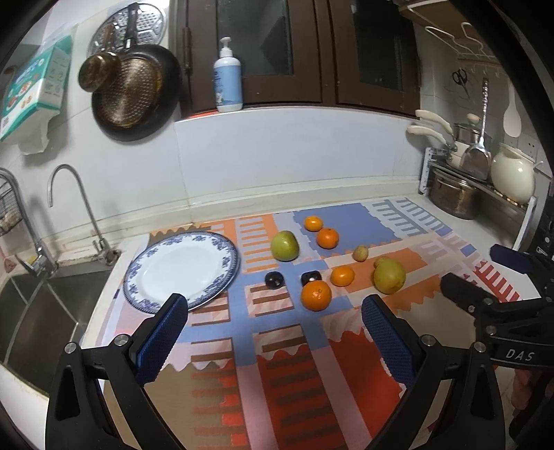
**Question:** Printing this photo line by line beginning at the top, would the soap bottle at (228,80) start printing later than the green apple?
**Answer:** no

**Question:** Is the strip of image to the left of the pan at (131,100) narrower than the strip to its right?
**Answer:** yes

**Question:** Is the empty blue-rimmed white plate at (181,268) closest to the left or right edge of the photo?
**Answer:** left

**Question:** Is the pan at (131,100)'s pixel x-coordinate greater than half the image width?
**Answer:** no

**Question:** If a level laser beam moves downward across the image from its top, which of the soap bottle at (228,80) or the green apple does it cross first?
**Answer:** the soap bottle

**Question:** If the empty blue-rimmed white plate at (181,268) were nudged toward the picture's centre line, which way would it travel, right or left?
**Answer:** right

